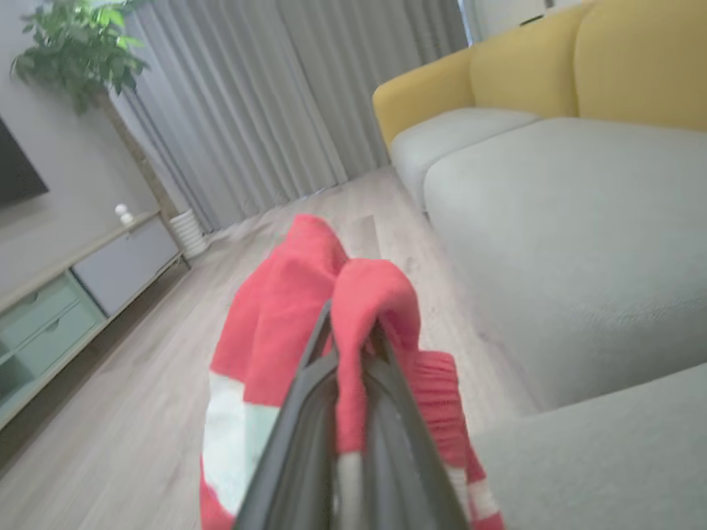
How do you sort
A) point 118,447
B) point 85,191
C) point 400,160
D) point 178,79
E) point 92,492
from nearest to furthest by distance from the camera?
point 92,492 < point 118,447 < point 400,160 < point 85,191 < point 178,79

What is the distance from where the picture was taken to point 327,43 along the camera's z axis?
121.89 inches

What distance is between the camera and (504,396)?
822 millimetres

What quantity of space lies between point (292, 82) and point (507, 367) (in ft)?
10.119

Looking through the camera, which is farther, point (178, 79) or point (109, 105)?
point (178, 79)

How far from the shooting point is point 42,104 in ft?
7.487

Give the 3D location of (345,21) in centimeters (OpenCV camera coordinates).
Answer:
(-6.4, -202.2, 303.5)

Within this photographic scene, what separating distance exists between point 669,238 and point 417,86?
7.405 feet

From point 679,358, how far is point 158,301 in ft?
8.360

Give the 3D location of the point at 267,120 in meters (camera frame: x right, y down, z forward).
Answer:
(-0.776, -1.310, 3.294)

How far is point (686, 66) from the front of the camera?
0.840 metres

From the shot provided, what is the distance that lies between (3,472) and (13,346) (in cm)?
47.6

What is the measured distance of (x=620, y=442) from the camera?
28.3 cm

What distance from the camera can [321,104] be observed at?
3.280 m

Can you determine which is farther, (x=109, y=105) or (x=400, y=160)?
(x=109, y=105)

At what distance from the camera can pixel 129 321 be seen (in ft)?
7.250

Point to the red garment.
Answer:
[288,294]

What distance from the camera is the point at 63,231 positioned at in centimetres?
214.2
